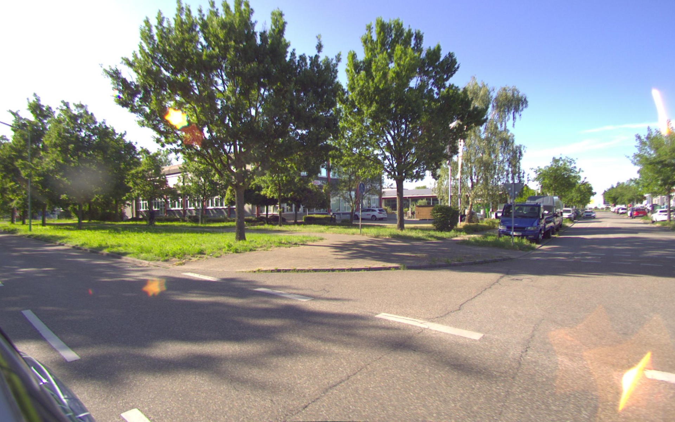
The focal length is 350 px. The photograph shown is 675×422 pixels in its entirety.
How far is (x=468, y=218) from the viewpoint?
3361cm

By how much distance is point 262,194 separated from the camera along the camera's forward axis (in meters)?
29.9

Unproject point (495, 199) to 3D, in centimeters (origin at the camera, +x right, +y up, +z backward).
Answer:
(1442, 88, -3098)

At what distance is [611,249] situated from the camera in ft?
48.0

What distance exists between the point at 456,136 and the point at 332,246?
1034cm

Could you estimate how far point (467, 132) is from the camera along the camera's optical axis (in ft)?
67.3

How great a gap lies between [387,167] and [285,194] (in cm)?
907

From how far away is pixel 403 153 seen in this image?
19043 mm

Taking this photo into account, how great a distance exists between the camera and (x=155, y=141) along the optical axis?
46.2 ft

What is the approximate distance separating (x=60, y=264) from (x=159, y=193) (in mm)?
32890

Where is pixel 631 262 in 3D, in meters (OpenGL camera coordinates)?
(8.85, -1.52, -10.38)

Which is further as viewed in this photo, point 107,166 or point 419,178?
point 107,166

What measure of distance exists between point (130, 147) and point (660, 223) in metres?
64.8

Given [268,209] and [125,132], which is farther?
[125,132]

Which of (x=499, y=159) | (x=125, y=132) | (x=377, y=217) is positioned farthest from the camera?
(x=125, y=132)

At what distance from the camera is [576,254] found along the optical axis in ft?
43.4

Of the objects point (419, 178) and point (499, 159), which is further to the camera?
point (499, 159)

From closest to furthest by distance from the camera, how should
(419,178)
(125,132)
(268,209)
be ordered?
(419,178), (268,209), (125,132)

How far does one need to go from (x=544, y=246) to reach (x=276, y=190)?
1998cm

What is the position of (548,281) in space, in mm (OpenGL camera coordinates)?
(4827, -1551, -7827)

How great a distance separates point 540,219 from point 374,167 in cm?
1071

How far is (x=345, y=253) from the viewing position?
12799mm

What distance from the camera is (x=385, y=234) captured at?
2004cm
